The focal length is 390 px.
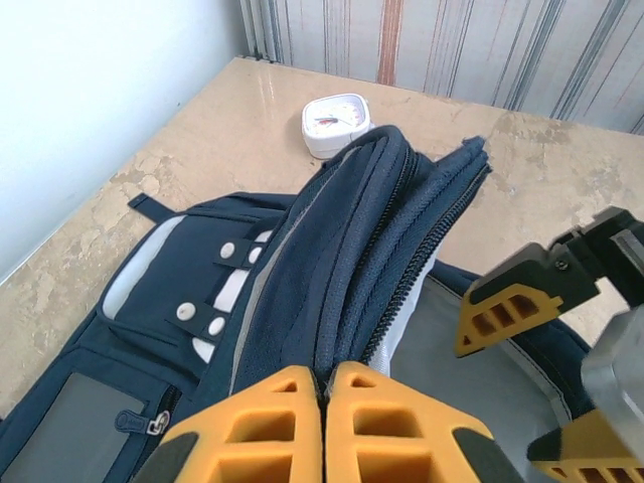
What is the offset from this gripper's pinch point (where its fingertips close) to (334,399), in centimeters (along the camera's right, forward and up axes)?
(0.2, -2.2, 0.5)

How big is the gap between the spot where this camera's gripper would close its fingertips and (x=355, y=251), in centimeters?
3.4

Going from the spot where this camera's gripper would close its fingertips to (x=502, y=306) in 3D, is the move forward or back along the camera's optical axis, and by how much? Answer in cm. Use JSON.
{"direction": "forward", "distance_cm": 9.5}

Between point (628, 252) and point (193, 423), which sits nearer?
point (193, 423)

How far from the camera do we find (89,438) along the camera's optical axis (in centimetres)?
30.3

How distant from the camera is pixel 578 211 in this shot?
1.538ft

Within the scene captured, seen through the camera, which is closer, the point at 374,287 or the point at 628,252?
the point at 374,287

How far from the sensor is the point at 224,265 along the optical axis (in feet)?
1.180

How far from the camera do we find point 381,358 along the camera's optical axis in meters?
0.105

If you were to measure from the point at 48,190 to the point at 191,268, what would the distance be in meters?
0.292

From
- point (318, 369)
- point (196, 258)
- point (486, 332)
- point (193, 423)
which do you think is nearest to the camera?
point (193, 423)

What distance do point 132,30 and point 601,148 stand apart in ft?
2.224

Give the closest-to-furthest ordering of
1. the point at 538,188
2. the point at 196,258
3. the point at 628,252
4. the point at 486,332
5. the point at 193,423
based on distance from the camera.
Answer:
the point at 193,423
the point at 628,252
the point at 486,332
the point at 196,258
the point at 538,188

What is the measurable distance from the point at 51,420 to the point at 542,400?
1.234 feet

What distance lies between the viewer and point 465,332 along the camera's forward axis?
199 mm

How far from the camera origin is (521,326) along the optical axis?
0.578ft

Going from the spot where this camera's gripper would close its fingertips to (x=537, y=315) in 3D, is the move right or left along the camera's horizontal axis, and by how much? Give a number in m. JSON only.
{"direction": "right", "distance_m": 0.095}

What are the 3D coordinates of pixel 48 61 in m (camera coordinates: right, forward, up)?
(-0.321, 0.462, 0.211)

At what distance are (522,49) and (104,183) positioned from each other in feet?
2.152

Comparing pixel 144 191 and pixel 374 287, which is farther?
pixel 144 191

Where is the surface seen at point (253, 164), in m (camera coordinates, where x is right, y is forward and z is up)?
(-0.090, 0.543, 0.103)

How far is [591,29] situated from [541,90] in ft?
0.323

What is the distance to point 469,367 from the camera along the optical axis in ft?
0.931

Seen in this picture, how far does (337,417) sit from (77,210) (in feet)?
1.779

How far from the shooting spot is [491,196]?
48.9 cm

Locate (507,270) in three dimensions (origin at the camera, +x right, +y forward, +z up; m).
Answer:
(0.085, 0.176, -0.014)

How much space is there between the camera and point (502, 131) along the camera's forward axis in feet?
1.857
